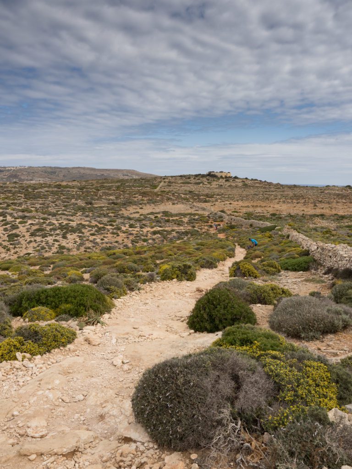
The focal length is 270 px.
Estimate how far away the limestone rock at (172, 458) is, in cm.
337.7
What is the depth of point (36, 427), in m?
4.04
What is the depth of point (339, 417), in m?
3.51
